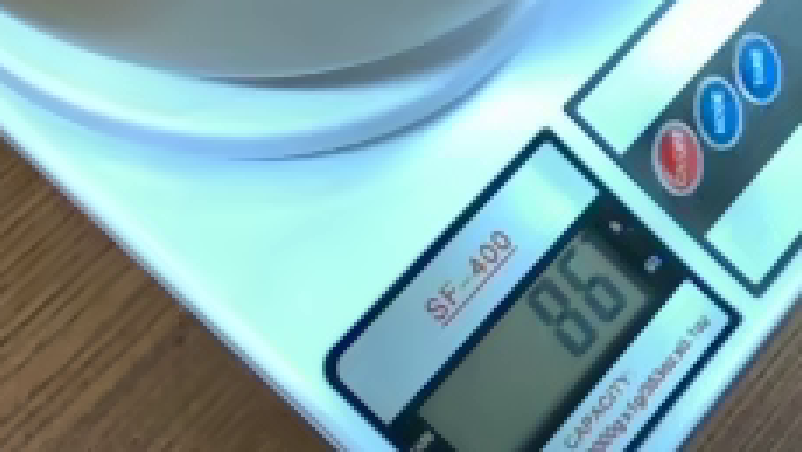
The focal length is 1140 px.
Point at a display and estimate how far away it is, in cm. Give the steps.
Position in the image: (544, 352)
Edges: (460, 447), (622, 263)
Span in the image = √((622 - 460)² + (447 - 263)²) = 245 px
Physical span ≈ 4.9 cm
Distance = focal length · physical span / span in the image = 1140 · 4.9 / 245 = 22.8 cm
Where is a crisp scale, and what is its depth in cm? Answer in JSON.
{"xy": [499, 236], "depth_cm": 22.3}
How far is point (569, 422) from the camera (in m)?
0.219
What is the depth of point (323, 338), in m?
0.212
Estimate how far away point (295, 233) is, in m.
0.216
